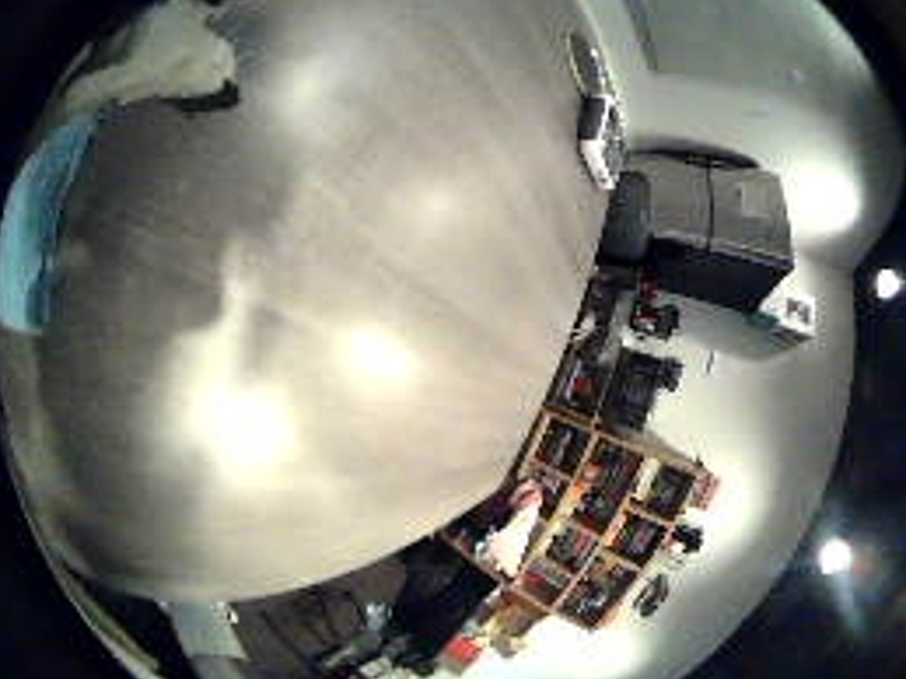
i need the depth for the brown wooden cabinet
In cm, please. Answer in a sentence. The depth is 152.8 centimetres.
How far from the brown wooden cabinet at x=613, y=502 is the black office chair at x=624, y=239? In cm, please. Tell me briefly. Somewhere around 178.8 centimetres.
